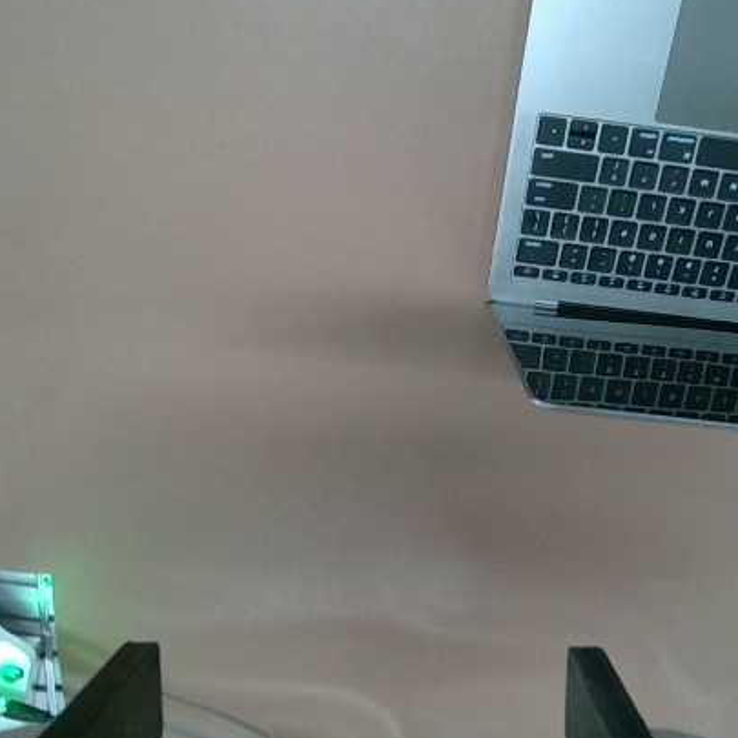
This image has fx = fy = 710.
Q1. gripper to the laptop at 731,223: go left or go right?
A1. right

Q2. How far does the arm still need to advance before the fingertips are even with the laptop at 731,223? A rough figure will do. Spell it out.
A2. thirty centimetres

